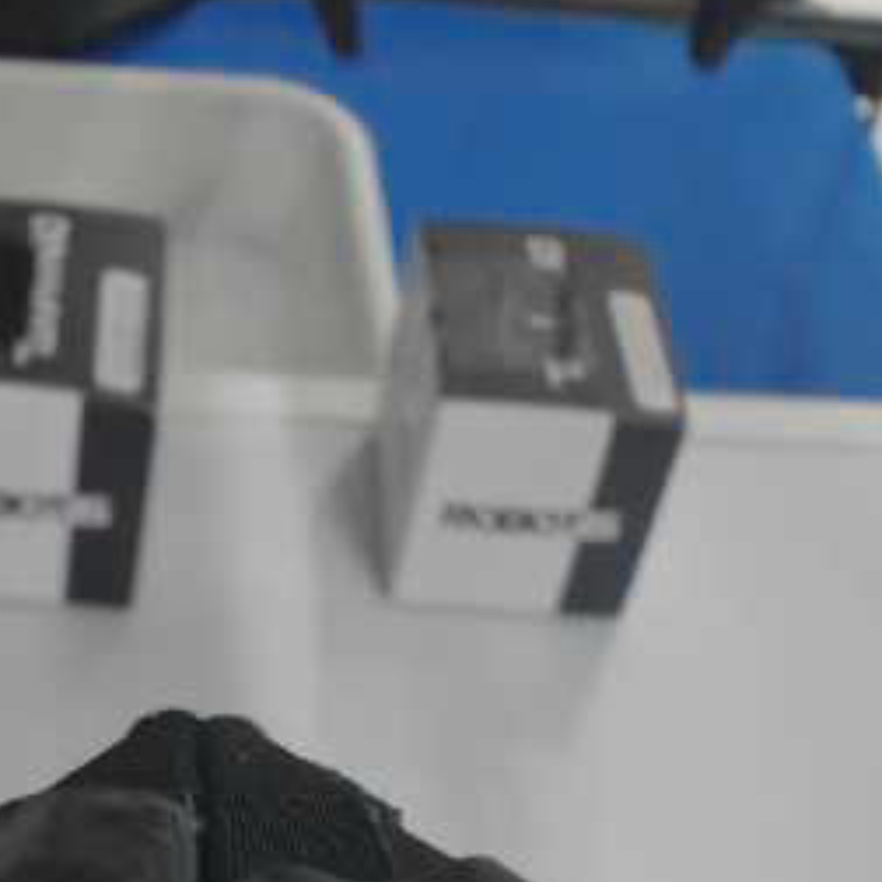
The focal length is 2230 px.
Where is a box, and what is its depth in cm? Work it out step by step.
Position in the image: (530, 414)
Endpoints: (518, 609), (544, 224)
Size in pixels = √((544 - 518)² + (609 - 224)²) = 386 px
Physical size ≈ 7.9 cm
Depth = focal length × physical size / size in pixels = 2230 × 7.9 / 386 = 45.6 cm
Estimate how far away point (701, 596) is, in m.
0.468
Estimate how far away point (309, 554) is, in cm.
46.2
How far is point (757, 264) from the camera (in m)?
0.667
